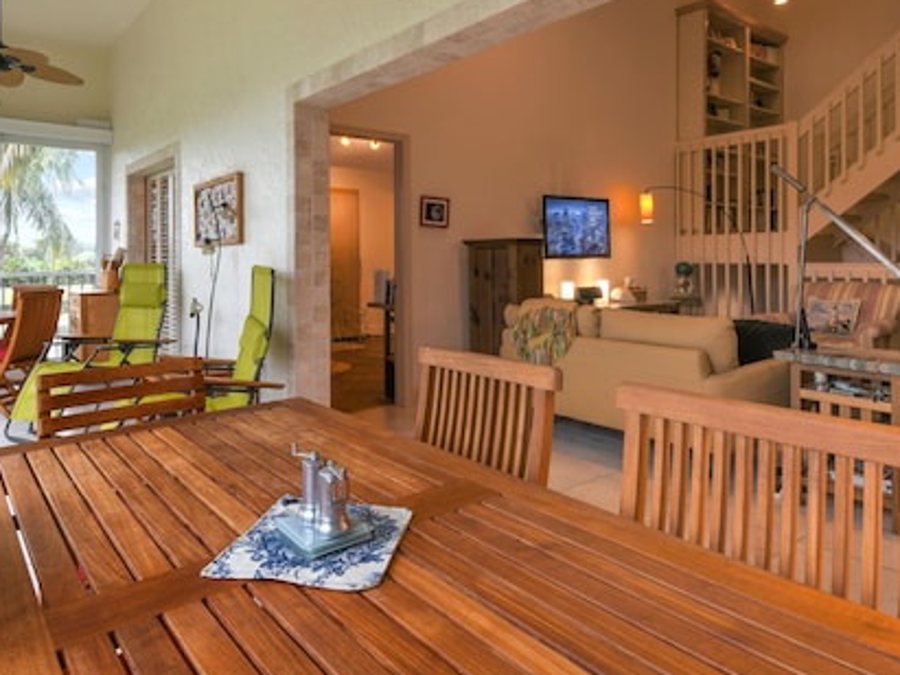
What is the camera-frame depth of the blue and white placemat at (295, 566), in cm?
98.4
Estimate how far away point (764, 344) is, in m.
3.744
